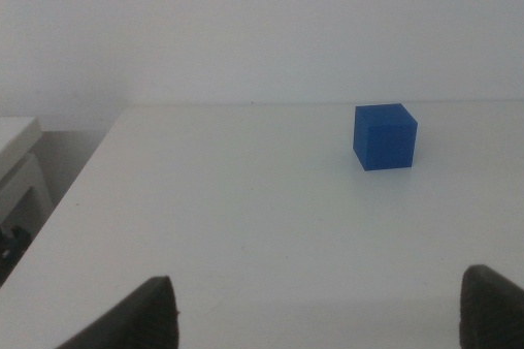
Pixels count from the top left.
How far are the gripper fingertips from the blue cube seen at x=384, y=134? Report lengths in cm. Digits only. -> 35.8
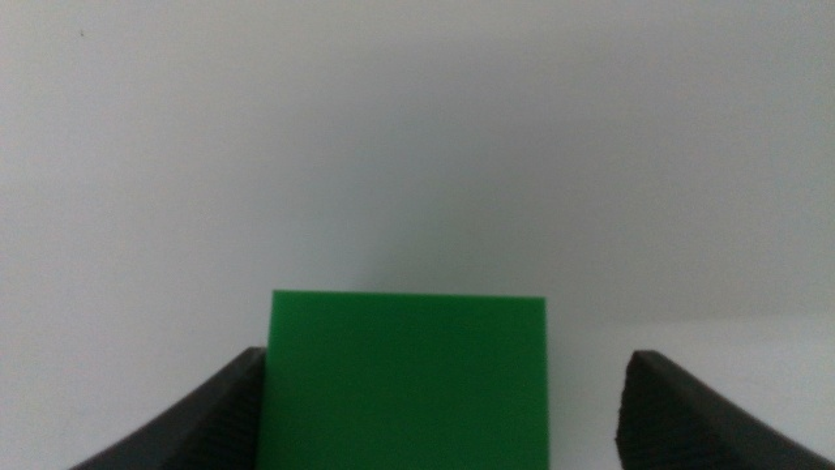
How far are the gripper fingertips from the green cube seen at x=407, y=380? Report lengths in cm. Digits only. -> 1.4
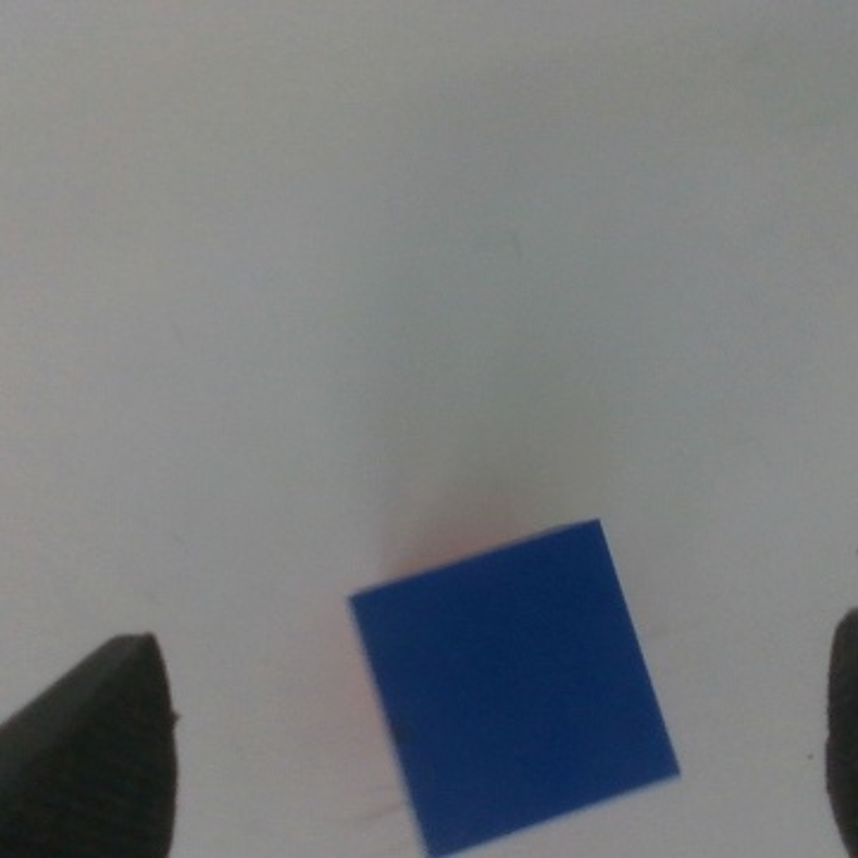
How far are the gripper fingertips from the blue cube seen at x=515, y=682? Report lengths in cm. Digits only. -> 11.9
